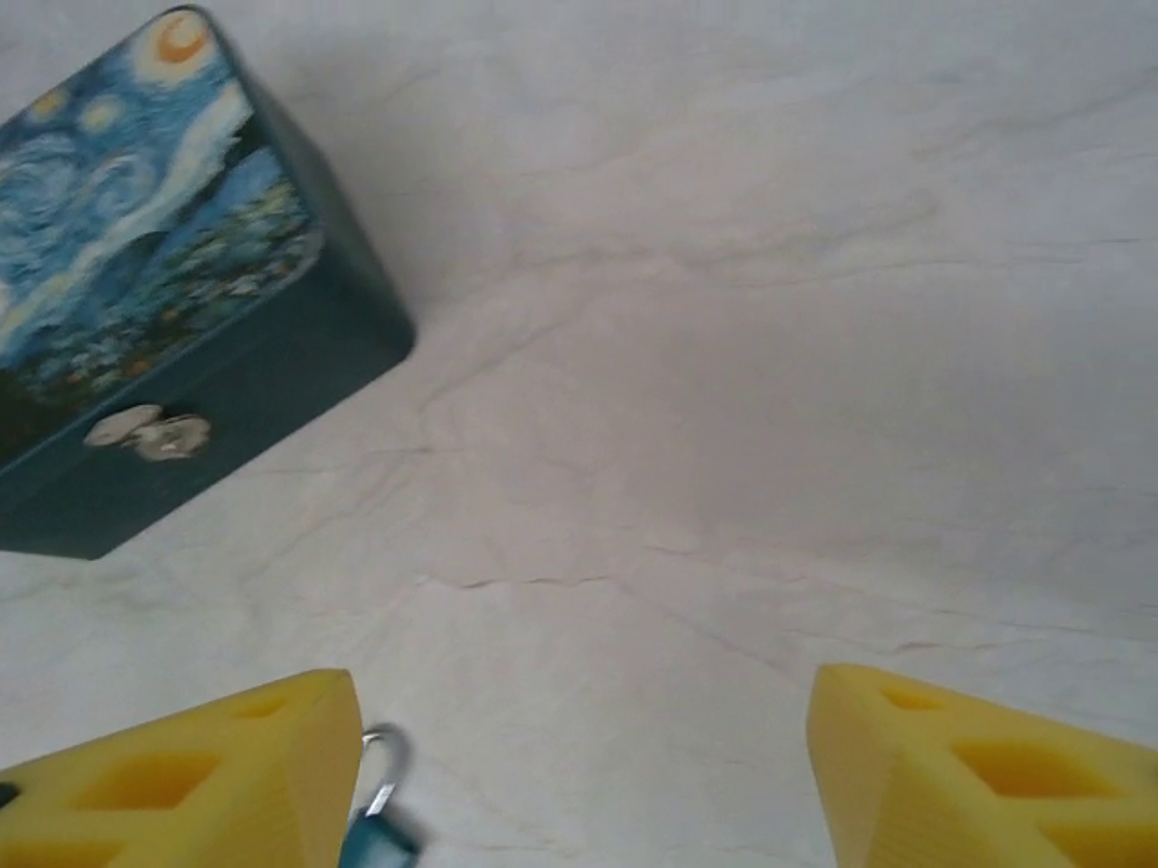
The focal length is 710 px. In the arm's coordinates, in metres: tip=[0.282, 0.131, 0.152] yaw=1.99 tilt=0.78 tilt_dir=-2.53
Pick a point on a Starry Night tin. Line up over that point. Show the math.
Starry Night tin: pixel (199, 299)
Spot straight below the gripper: (666, 678)
Error right in the image: about -0.127 m
Error up in the image: about 0.110 m
Image right, in the arm's axes = (cos(yaw), sin(yaw)) = (cos(1.99), sin(1.99)) = (-0.407, 0.913)
Image up, in the arm's axes = (-sin(yaw), cos(yaw)) = (-0.913, -0.407)
Move = error right * image right + error up * image up = -0.127 * (-0.407, 0.913) + 0.110 * (-0.913, -0.407) = (-0.049, -0.161) m
New position = tip + move = (0.282, 0.131) + (-0.049, -0.161) = (0.233, -0.030) m
Length of the move = sqrt((-0.049)^2 + (-0.161)^2) = 0.168 m
Lined up before moving (within 0.02 m)? 0.168 >= 0.02, so no
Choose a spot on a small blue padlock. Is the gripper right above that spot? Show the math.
Small blue padlock: pixel (371, 839)
Spot straight below the gripper: (666, 678)
Error right in the image: about -0.098 m
Error up in the image: about -0.050 m
Image right, in the arm's axes = (cos(yaw), sin(yaw)) = (cos(1.99), sin(1.99)) = (-0.407, 0.913)
Image up, in the arm's axes = (-sin(yaw), cos(yaw)) = (-0.913, -0.407)
Move = error right * image right + error up * image up = -0.098 * (-0.407, 0.913) + (-0.050) * (-0.913, -0.407) = (0.086, -0.069) m
New position = tip + move = (0.282, 0.131) + (0.086, -0.069) = (0.368, 0.062) m
Length of the move = sqrt(0.086^2 + (-0.069)^2) = 0.110 m
Lined up (within 0.02 m)? 0.110 >= 0.02, so no
